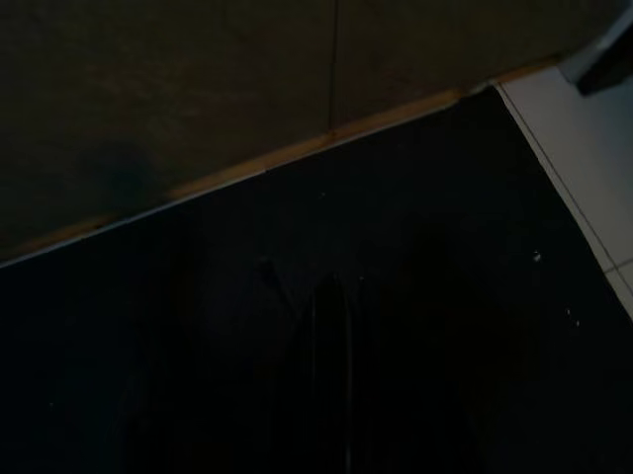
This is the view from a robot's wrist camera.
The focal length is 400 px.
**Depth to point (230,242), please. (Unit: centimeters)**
74.0 cm

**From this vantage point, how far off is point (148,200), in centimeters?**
73.2 cm

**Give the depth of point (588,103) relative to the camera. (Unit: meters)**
0.845 m

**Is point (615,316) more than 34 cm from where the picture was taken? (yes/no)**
yes

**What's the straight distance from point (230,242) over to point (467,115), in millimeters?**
538 mm

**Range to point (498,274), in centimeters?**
72.9 cm

